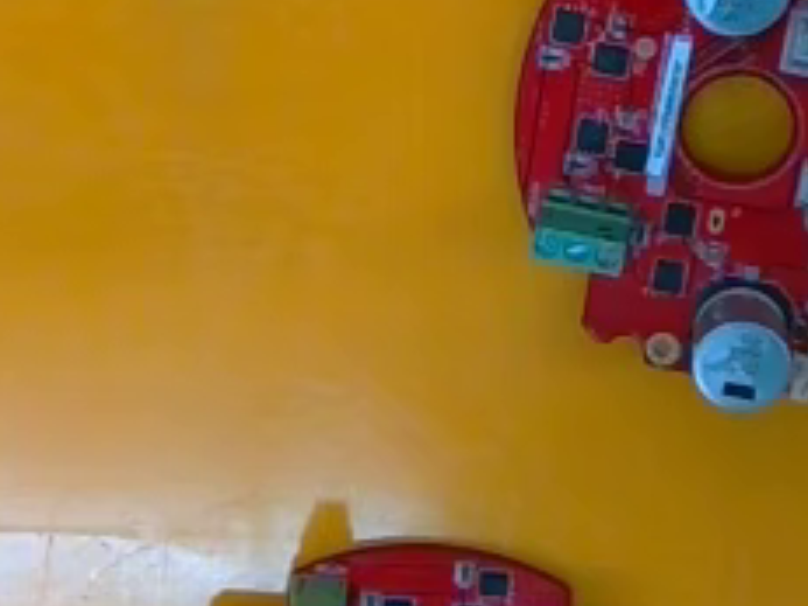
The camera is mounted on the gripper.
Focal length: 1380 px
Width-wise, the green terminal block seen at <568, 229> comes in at 1.5cm.
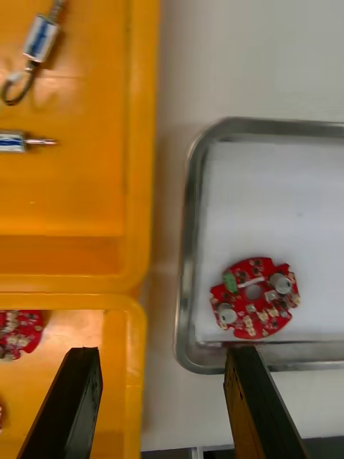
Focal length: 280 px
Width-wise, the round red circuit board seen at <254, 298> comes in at 9.1cm.
